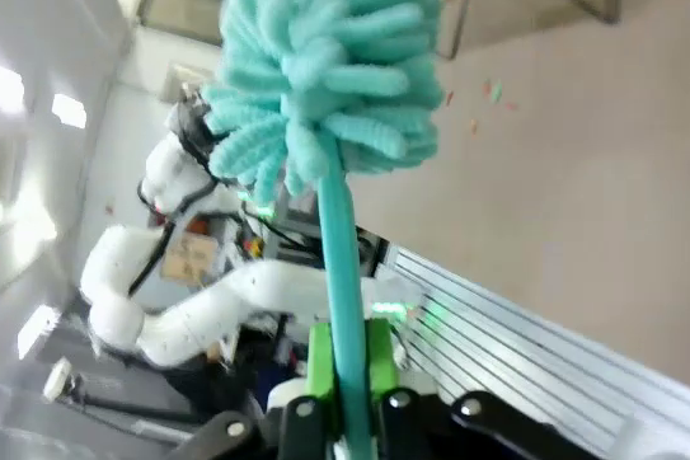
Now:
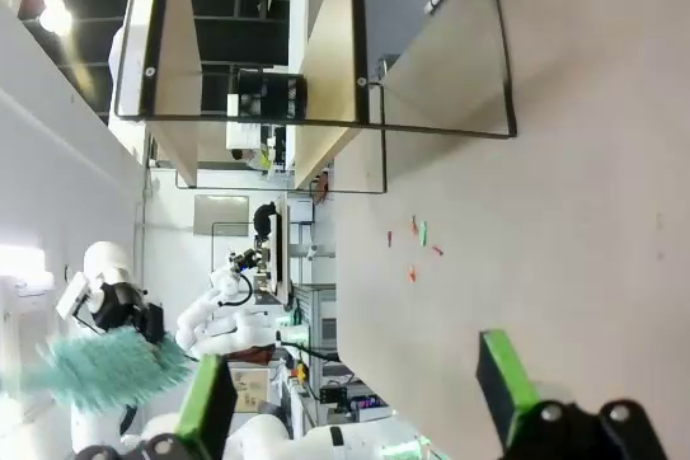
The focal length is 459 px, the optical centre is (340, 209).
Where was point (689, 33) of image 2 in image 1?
out of view
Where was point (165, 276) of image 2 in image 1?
[121, 135]
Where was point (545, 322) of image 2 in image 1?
[621, 158]
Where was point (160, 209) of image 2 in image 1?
[133, 67]
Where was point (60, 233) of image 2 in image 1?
[38, 64]
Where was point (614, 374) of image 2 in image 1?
[679, 193]
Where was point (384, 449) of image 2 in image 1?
[373, 304]
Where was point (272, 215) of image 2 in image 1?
hidden
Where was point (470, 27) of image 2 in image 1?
out of view
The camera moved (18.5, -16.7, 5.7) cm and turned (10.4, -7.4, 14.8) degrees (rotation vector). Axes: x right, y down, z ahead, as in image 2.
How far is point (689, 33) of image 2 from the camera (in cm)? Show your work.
In image 1: out of view, so can't triangulate
Estimated depth ≈ 21.2 cm
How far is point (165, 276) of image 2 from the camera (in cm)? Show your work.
In image 1: (121, 135)
Lens distortion: too large to triangulate
Estimated depth ≈ 593.7 cm
